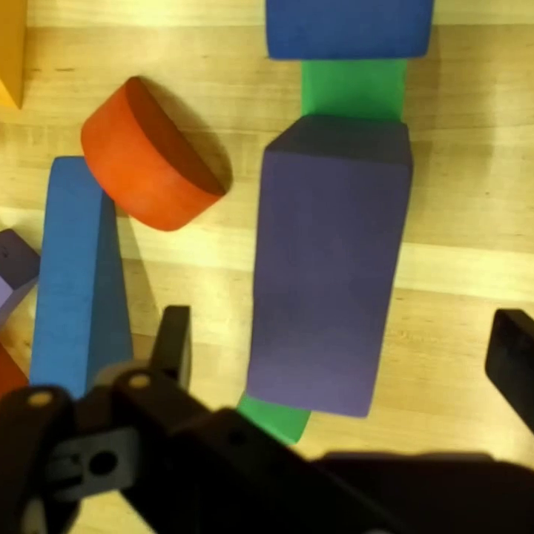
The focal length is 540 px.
If this photo were mirrored top-to-bottom, would the red half-round block @ (152,160) appear on the right or left of the blue block @ (348,29)?
Left.

Would a leftward swipe starting at the purple block @ (327,275), as seen by the camera, head toward the blue wedge?
Yes.

Would `dist(the blue wedge) < dist(the blue block @ (348,29))` evaluate to true, with dist measured from the camera?
No.

Which direction, left or right, in the image should the purple block @ (327,275) be carried to place it onto the red half-round block @ (152,160)?
Left.

Suppose we store range-from-camera for the red half-round block @ (152,160) and the purple block @ (327,275). Which gets the minimum of the two ranges, the red half-round block @ (152,160) or the purple block @ (327,275)?
The purple block.

Swinging the camera to the right, is the blue wedge lost from view later or earlier than the middle of the current shot?
Earlier.

